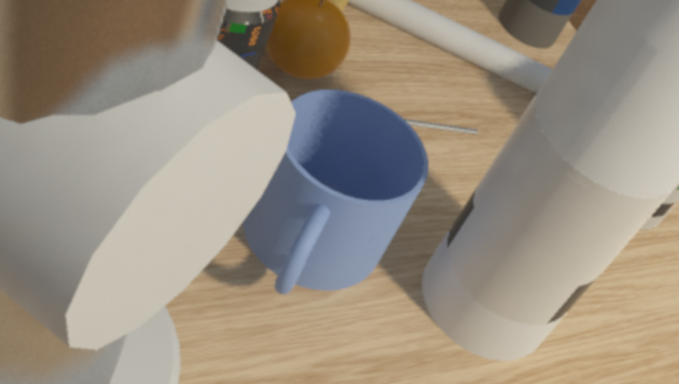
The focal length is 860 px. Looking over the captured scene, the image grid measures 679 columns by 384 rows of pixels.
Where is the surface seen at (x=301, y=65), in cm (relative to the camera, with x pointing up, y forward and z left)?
(8.8, 60.8, 2.6)

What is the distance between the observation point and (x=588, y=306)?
579 mm

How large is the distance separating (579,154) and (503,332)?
0.138m

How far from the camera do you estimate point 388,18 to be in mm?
712

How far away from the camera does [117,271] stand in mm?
264

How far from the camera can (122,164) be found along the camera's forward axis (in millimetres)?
241

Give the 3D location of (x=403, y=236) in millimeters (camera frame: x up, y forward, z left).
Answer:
(-29, 567, -42)

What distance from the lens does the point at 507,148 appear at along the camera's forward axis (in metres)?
0.462

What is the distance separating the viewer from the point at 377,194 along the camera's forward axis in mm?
555

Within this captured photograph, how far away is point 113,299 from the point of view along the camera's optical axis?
276 mm

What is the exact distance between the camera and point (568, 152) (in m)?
0.415

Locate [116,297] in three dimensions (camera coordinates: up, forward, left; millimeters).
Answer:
(-32, 278, 68)

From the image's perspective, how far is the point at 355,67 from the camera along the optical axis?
0.670 metres
